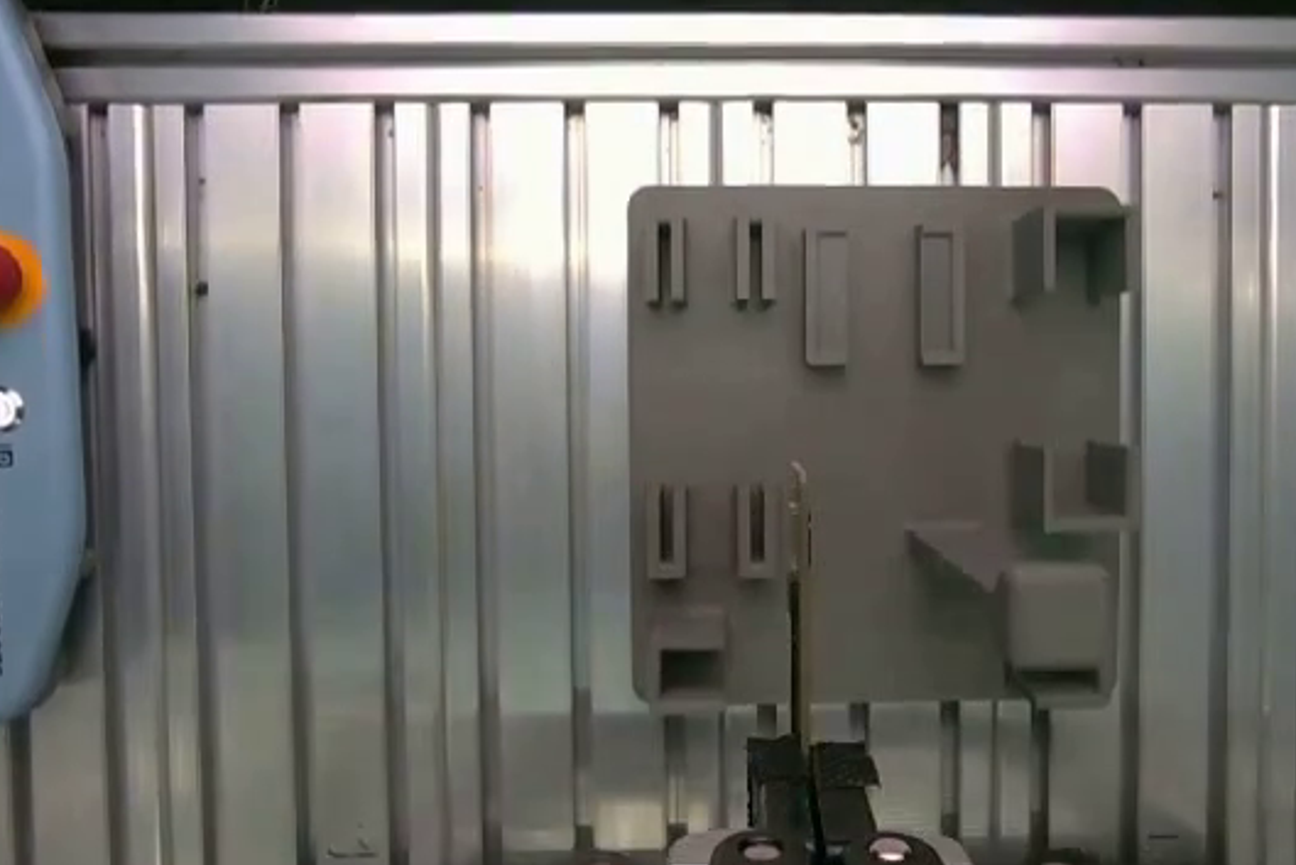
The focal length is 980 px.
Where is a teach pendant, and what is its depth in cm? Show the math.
Pixel: (13, 351)
Edges: (25, 15), (25, 714)
Size in pixels = 714 − 15 = 699 px
True size ≈ 27.5 cm
Depth = focal length × true size / size in pixels = 980 × 27.5 / 699 = 38.6 cm
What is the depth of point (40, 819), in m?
0.408
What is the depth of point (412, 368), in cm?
40.9
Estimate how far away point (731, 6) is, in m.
1.238
